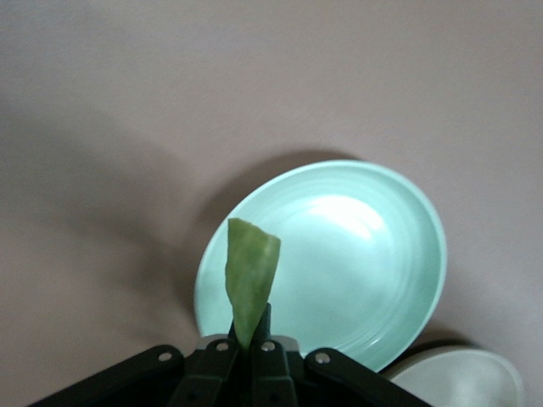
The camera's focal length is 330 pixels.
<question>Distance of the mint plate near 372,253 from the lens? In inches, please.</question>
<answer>Estimated at 10.1 in.</answer>
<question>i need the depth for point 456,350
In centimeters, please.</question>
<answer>Its depth is about 28.1 cm.</answer>
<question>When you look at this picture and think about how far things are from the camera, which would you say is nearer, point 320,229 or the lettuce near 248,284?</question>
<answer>The lettuce near 248,284, by the look of it.</answer>
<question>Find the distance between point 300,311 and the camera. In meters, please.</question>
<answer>The depth is 0.258 m.</answer>
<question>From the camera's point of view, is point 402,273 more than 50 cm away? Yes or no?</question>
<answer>No</answer>
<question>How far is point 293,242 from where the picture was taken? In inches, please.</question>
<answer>It's about 9.5 in away.</answer>
